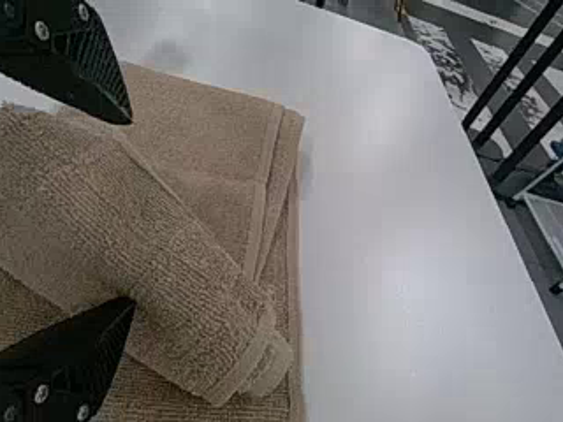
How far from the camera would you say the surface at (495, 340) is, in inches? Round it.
11
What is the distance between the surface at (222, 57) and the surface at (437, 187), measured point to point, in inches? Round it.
11
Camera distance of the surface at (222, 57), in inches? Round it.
17
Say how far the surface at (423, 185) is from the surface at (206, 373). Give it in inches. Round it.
11
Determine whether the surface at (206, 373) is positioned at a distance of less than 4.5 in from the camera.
No.
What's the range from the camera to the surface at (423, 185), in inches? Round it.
15
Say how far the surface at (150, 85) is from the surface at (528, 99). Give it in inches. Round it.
142
